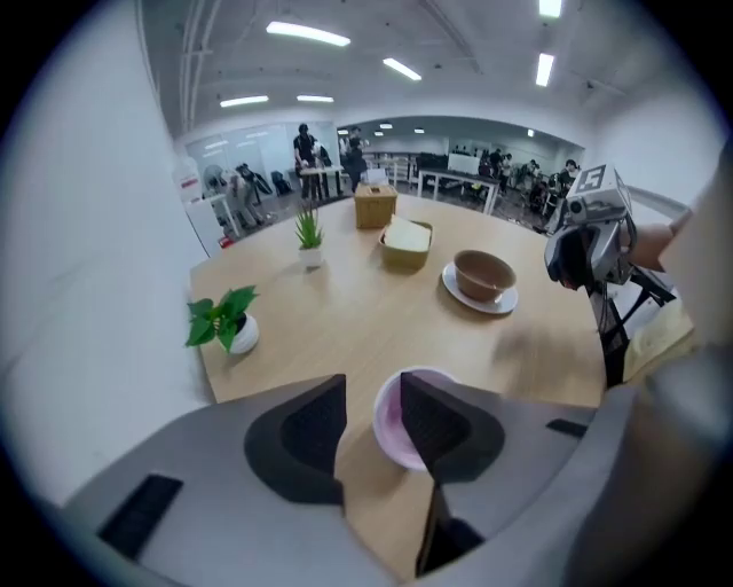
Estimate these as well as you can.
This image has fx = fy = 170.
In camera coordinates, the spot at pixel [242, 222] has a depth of 2866mm.
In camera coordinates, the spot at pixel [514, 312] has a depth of 265mm.
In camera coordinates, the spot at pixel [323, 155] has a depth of 2809mm.
